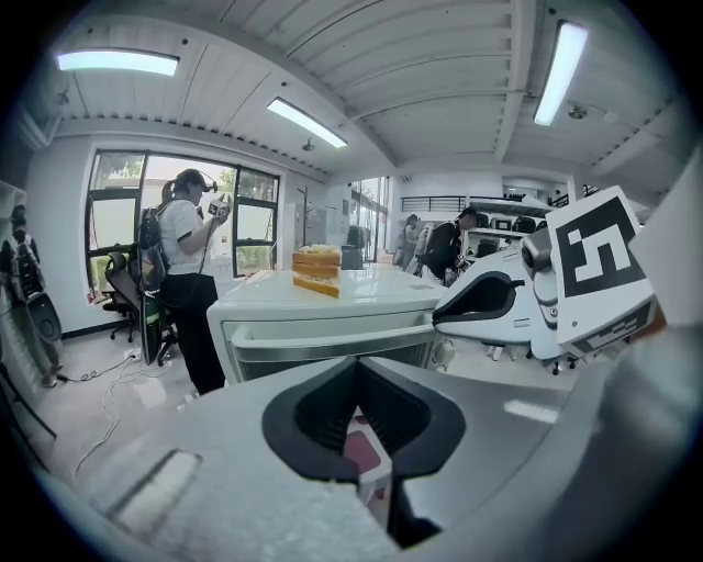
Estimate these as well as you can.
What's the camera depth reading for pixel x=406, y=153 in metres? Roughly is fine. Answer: 2.6 m, roughly.
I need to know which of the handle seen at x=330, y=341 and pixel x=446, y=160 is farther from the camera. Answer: Pixel x=446, y=160, by depth.
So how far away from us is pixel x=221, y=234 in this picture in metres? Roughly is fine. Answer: 2.4 m, roughly.
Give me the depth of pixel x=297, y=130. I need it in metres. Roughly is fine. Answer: Approximately 2.0 m.
